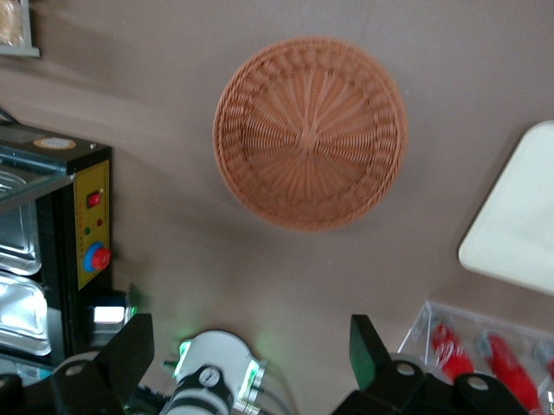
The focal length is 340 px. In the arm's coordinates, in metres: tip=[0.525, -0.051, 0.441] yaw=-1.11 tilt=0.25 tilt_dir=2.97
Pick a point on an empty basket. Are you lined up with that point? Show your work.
Empty basket: pixel (310, 143)
Spot straight below the gripper: (307, 152)
Error right in the image: about 0.004 m
Error up in the image: about 0.015 m
Image right, in the arm's axes = (cos(yaw), sin(yaw)) = (cos(-1.11), sin(-1.11)) = (0.445, -0.896)
Image up, in the arm's axes = (-sin(yaw), cos(yaw)) = (0.896, 0.445)
Move = error right * image right + error up * image up = 0.004 * (0.445, -0.896) + 0.015 * (0.896, 0.445) = (0.015, 0.003) m
Target = tip + move = (0.525, -0.051) + (0.015, 0.003) = (0.540, -0.048) m
Distance to move = sqrt(0.015^2 + 0.003^2) = 0.015 m
Lined up (within 0.02 m)? 0.015 < 0.02, so yes
